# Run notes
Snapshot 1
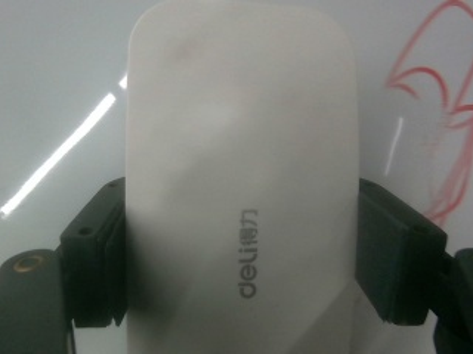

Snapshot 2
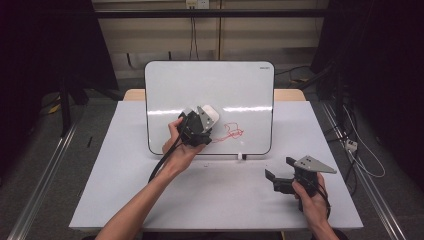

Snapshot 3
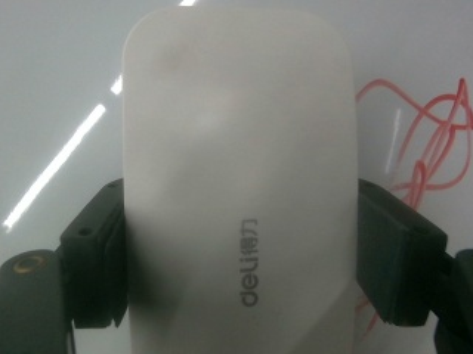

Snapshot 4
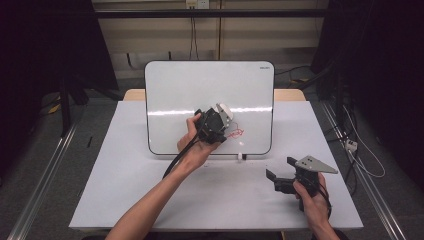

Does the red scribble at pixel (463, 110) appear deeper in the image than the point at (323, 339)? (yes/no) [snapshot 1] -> yes
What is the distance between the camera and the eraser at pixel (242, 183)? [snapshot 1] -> Roughly 7.9 centimeters.
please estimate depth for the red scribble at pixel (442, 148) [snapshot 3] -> That's 12.7 centimeters.
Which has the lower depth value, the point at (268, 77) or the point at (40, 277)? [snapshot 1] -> It looks like the point at (40, 277) is nearer.
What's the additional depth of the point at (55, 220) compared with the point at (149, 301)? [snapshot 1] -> That's about 5.2 centimeters.
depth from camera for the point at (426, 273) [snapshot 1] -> 6.9 centimeters.
